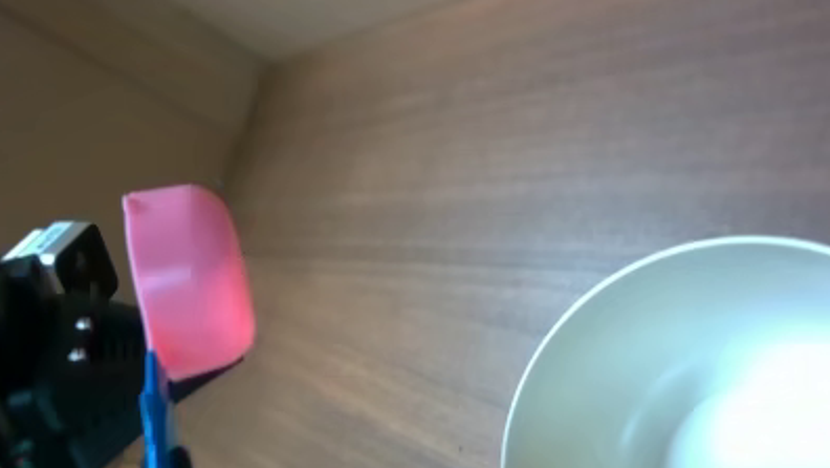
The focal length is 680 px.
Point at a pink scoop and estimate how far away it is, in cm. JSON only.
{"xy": [187, 265], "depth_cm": 25.1}
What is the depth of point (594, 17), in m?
0.478
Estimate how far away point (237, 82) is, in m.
0.917
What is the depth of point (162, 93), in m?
0.872
